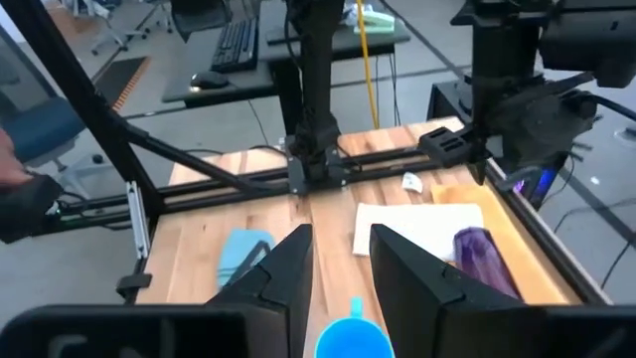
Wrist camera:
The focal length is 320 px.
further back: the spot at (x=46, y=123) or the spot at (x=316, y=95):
the spot at (x=46, y=123)
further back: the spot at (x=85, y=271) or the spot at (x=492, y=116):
the spot at (x=85, y=271)
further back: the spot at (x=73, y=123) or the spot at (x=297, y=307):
the spot at (x=73, y=123)
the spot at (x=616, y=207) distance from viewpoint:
1.6 m
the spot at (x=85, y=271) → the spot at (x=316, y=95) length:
1.7 m
